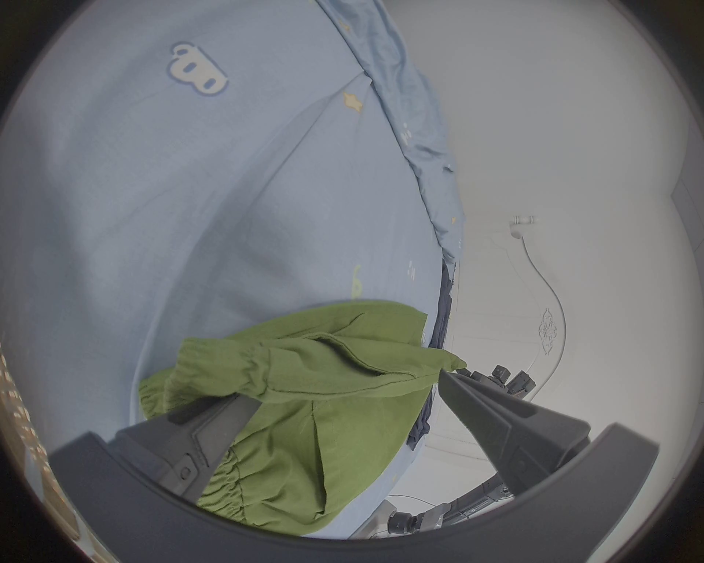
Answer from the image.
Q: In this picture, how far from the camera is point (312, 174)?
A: Roughly 5.8 inches.
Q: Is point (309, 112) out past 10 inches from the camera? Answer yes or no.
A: No
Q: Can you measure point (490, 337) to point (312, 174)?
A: 42.6 inches
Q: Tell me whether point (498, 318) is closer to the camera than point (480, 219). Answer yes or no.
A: Yes
